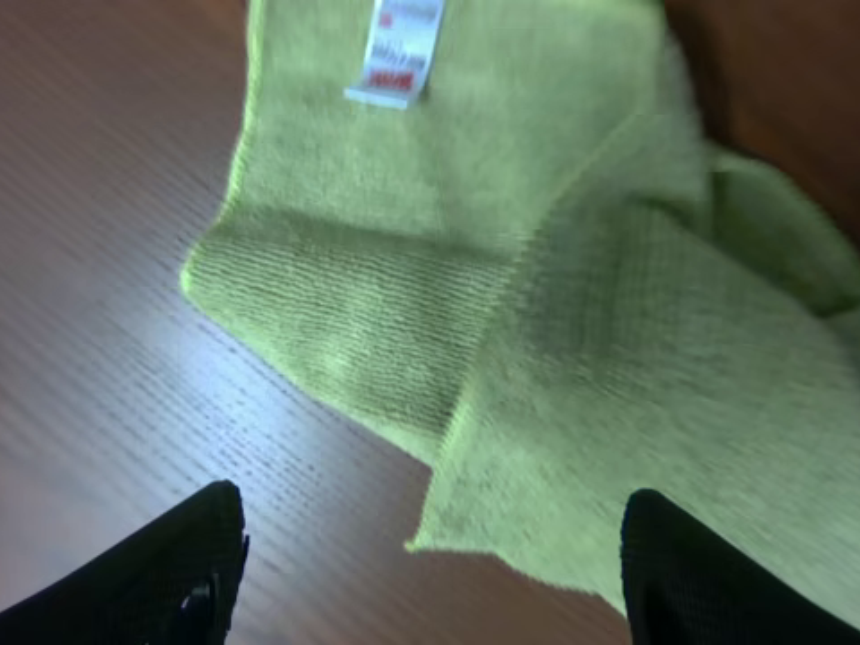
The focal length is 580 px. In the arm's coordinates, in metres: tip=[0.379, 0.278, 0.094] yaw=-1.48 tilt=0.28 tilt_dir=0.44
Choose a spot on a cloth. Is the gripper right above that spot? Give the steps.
Cloth: at (615, 307)
Where the gripper would land: (452, 418)
Error right in the image: about 0.042 m
Error up in the image: about 0.028 m
Image right, in the arm's axes = (cos(yaw), sin(yaw)) = (cos(-1.48), sin(-1.48)) = (0.091, -0.996)
Image up, in the arm's axes = (-sin(yaw), cos(yaw)) = (0.996, 0.091)
Move = error right * image right + error up * image up = 0.042 * (0.091, -0.996) + 0.028 * (0.996, 0.091) = (0.032, -0.039) m
New position = tip + move = (0.379, 0.278) + (0.032, -0.039) = (0.411, 0.239) m
Distance to move = sqrt(0.032^2 + (-0.039)^2) = 0.050 m
Lined up (within 0.02 m)? 0.050 >= 0.02, so no
